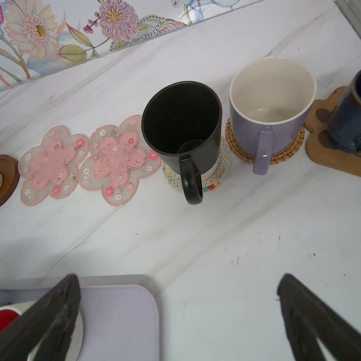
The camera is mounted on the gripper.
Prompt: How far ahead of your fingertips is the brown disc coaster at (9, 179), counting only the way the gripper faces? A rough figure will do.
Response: 28cm

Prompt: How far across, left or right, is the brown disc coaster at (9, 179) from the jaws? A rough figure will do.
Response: left by 32cm

